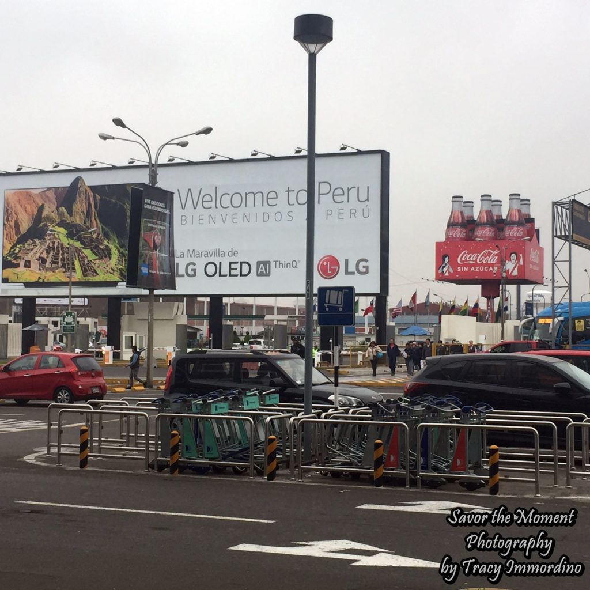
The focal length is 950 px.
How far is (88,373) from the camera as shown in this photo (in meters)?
26.5

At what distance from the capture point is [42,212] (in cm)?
5862

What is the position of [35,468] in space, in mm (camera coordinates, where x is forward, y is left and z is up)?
(13805, 3780, -2530)

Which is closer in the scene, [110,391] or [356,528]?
[356,528]

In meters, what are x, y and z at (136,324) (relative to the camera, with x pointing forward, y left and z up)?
(60.91, 10.20, -1.87)

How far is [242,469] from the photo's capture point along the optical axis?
1306 centimetres

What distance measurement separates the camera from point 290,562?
765 centimetres

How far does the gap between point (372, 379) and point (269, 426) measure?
86.9 feet

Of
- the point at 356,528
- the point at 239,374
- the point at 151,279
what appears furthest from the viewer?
the point at 151,279

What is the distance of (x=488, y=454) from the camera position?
13.3 m

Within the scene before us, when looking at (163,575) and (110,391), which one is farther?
(110,391)

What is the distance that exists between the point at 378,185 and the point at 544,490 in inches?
1592

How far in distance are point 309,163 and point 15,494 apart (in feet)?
20.3

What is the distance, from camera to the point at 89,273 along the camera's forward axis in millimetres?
57719

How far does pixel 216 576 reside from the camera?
7.18 metres

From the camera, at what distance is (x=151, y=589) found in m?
6.82

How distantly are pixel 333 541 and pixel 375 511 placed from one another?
5.42 ft

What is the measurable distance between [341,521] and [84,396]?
17.8 m

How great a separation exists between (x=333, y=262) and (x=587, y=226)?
525 inches

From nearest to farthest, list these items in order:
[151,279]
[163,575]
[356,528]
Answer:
[163,575] < [356,528] < [151,279]

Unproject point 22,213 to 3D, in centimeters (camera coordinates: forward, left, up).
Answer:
(5900, 1698, 507)

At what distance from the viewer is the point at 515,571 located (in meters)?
7.25

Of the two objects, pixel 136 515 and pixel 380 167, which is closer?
pixel 136 515
